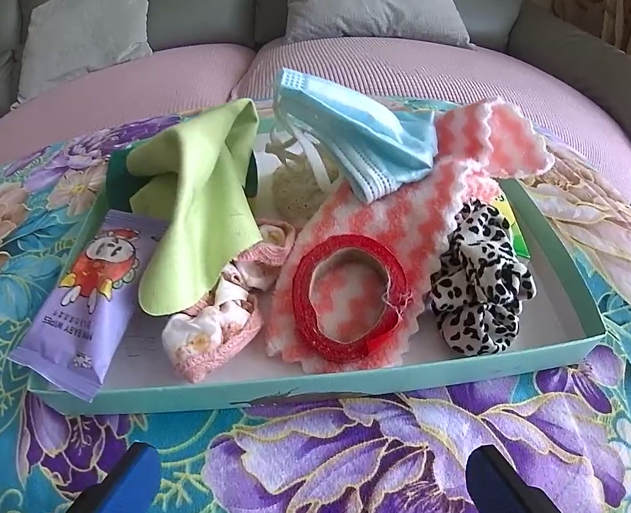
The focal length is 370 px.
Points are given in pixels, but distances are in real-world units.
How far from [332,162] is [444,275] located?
85 mm

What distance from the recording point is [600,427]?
0.436ft

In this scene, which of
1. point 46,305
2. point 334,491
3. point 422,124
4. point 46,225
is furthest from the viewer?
point 46,225

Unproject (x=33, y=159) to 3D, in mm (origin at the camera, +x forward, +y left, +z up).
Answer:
(379, 371, 157)

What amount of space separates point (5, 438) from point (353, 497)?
0.641 ft

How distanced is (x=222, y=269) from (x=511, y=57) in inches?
38.05

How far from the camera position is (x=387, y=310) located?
0.511ft

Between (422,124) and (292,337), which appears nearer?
(292,337)

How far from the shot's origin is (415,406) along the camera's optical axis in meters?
0.152

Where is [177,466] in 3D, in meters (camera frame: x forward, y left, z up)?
(0.132, 0.061, -0.088)

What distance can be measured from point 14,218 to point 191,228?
276 millimetres

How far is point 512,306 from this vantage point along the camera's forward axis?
15.7 centimetres

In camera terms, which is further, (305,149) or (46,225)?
(46,225)

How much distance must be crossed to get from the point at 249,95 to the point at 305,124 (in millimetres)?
376

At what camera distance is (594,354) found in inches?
6.44

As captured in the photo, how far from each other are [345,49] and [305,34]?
15.1 centimetres

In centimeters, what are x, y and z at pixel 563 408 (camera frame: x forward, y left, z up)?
(14.5, -12.8, -7.0)

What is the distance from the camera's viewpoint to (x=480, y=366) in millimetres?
141

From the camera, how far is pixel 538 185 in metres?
0.273

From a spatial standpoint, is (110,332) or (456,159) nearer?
(110,332)

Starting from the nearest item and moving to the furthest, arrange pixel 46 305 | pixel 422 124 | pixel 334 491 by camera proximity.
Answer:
pixel 334 491, pixel 46 305, pixel 422 124

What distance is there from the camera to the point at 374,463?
133 mm

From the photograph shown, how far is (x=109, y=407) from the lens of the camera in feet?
0.463
